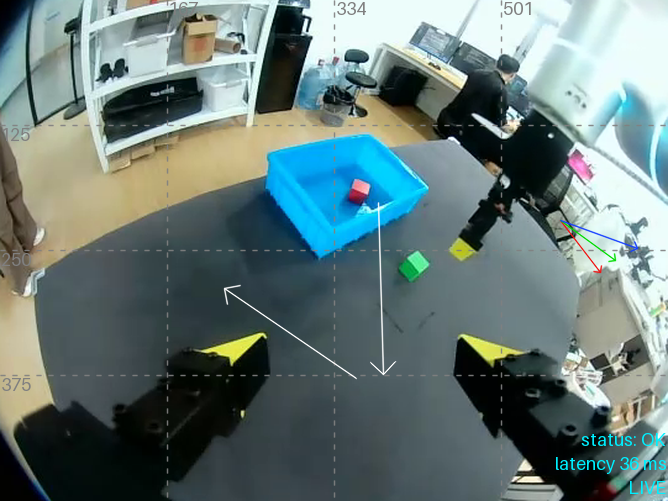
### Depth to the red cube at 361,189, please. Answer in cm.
I'd say 42.4 cm.

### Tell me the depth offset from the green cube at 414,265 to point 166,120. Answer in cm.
The gap is 86.7 cm.

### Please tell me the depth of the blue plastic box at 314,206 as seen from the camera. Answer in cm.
Roughly 32.3 cm.

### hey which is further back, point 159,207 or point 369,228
Point 159,207 is deeper.

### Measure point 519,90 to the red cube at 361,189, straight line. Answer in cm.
Estimated: 269.4 cm.

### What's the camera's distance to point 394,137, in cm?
About 215.2 cm from the camera.

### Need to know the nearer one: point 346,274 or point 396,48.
Point 346,274 is nearer.

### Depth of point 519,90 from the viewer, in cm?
It's about 174.9 cm away.

